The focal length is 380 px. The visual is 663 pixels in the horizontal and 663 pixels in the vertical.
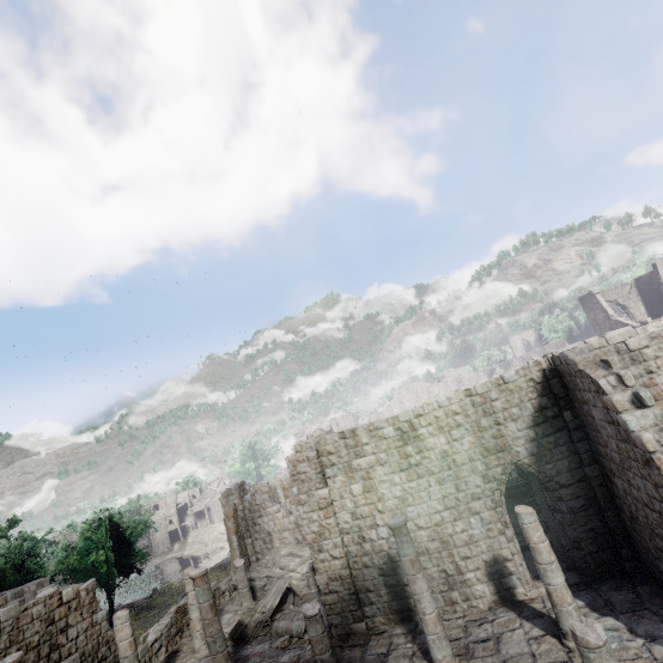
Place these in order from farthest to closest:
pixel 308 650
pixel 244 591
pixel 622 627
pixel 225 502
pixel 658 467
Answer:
pixel 225 502
pixel 244 591
pixel 308 650
pixel 622 627
pixel 658 467

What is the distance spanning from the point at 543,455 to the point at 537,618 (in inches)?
186

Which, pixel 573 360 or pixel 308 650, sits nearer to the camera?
pixel 573 360

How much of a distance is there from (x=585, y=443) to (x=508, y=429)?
2.33 metres

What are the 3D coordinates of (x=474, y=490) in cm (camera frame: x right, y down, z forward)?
(504, 562, 1320)

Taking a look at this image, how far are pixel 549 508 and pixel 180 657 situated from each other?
16442mm

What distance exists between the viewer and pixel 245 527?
987 inches

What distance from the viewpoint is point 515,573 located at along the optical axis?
40.8 feet

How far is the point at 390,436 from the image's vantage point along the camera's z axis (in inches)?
560

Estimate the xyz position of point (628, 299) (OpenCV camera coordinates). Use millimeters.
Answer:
(26164, -2650, 32995)

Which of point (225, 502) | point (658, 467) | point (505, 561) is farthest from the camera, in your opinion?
point (225, 502)

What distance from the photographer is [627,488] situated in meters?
9.94

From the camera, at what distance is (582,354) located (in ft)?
33.5

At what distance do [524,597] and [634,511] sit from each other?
4.83 meters

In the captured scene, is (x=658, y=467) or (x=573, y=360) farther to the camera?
(x=573, y=360)

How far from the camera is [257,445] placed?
75.9 m

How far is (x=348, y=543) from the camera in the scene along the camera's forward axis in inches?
556

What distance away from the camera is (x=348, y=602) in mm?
13546

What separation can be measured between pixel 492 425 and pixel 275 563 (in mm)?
16602

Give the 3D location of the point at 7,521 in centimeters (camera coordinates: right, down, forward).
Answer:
(-3473, 2058, 4173)

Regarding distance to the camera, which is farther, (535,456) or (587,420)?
(535,456)

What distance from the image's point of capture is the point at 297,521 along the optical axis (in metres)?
24.5

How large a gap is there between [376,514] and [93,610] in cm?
1171
